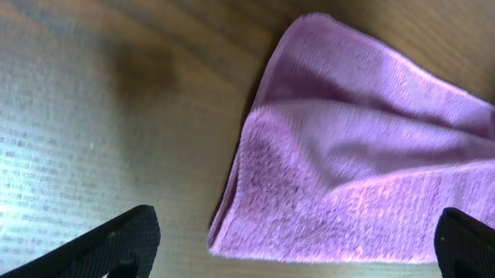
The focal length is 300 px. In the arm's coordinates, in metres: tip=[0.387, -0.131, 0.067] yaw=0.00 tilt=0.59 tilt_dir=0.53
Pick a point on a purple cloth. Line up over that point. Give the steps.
Purple cloth: pixel (375, 147)
Spot straight below the gripper: (219, 156)
Error right in the picture ≈ 0.107 m
Error up in the picture ≈ -0.007 m (as if seen from straight overhead; perspective puts the point's pixel above the landing spot)
Picture right, in the arm's axes = (cos(yaw), sin(yaw)) = (cos(0.00), sin(0.00)) = (1.000, 0.000)
Picture up, in the arm's axes = (-sin(yaw), cos(yaw)) = (0.000, 1.000)
Move = error right × picture right + error up × picture up = 0.107 × (1.000, 0.000) + (-0.007) × (0.000, 1.000) = (0.107, -0.007) m
New position = tip + move = (0.387, -0.131) + (0.107, -0.007) = (0.494, -0.138) m
Length of the move = √(0.107² + (-0.007)²) = 0.107 m
Lined up to begin with (within 0.02 m)? 0.107 ≥ 0.02, so no
